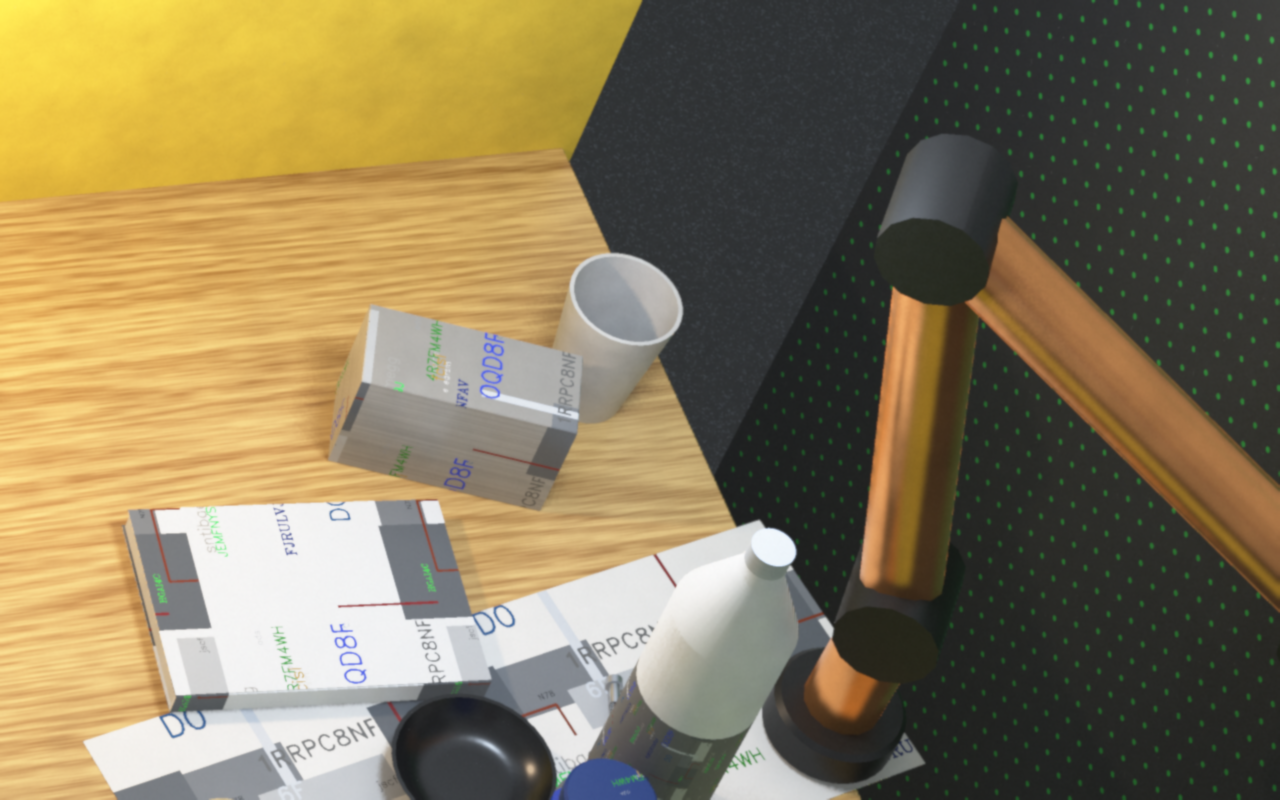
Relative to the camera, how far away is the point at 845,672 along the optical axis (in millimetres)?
3677

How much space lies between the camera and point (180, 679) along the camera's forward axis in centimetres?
359.2

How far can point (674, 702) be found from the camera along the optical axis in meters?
3.504

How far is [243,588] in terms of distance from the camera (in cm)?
365.7

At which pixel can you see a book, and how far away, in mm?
(304, 604), 3665 mm

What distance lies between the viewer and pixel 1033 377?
4.077 metres

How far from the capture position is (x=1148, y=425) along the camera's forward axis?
133.26 inches

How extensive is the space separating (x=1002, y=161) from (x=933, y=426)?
0.650ft

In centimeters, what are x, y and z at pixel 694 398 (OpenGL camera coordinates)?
(4.9, 0.1, -475.2)

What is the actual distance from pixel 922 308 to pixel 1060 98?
0.628 metres

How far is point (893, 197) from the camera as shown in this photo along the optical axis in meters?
3.382

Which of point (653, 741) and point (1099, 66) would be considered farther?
point (1099, 66)

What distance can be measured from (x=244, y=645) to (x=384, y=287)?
0.378 meters

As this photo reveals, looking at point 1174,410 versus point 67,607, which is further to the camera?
point 67,607

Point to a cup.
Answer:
[615,327]

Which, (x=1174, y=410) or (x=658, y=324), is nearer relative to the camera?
(x=1174, y=410)

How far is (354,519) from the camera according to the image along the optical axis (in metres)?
3.726

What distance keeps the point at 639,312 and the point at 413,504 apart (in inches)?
9.44

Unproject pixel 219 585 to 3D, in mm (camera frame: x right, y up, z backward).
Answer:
(-290, -128, -3653)
